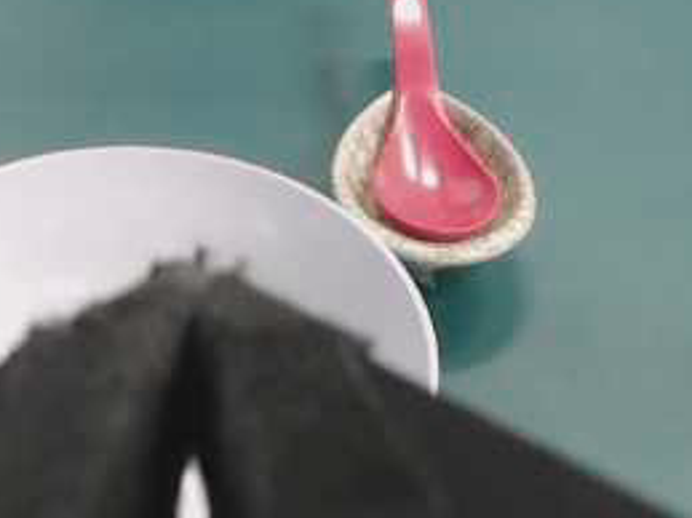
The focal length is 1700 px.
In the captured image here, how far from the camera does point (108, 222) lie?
0.48 meters

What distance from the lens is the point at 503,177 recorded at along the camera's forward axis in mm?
511

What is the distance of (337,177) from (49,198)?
90mm

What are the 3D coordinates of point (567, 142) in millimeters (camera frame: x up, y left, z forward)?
(37, -71, 554)

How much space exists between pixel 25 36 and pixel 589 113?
7.48 inches

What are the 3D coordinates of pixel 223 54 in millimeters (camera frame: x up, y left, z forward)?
(69, 41, 573)

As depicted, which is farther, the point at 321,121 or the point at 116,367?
the point at 321,121

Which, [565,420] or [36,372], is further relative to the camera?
[565,420]

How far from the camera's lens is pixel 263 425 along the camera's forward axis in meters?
0.08

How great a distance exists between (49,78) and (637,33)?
202mm

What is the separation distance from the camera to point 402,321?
43.8cm

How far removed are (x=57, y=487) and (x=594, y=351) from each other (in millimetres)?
426

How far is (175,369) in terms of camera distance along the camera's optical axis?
10.3cm

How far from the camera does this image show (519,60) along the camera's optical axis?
0.58 m

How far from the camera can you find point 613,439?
0.47 metres

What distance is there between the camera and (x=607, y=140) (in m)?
0.56

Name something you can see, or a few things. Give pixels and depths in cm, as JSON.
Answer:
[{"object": "bowl", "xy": [1, 263], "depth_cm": 47.0}]
